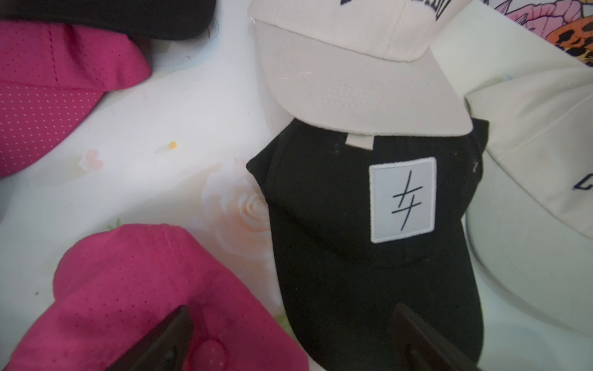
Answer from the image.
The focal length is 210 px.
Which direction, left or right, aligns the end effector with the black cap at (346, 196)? right
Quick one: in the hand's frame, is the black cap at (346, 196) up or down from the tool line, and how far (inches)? It's 1.0 inches up in the gripper's frame.
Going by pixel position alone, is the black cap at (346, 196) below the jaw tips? No.
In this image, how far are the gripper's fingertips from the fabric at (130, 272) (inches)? I'd put it at 2.9 inches.
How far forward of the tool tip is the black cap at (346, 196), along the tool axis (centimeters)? Roughly 5.8 centimeters ahead of the tips.
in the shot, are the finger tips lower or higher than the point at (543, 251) The finger tips are lower in the shot.
